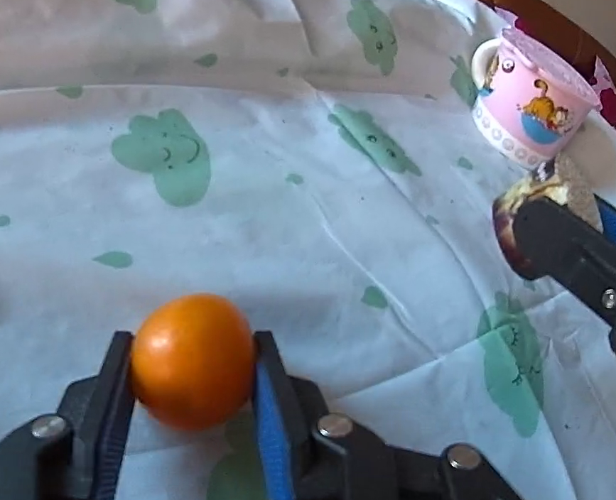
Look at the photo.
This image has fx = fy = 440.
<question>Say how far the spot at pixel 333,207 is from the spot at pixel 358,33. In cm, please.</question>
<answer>17.0</answer>
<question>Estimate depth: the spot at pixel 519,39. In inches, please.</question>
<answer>11.9</answer>
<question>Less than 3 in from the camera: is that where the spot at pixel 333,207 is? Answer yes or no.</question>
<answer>no</answer>
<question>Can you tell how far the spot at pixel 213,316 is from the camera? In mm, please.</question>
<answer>106</answer>
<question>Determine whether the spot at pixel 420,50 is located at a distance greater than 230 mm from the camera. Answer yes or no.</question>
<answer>yes</answer>
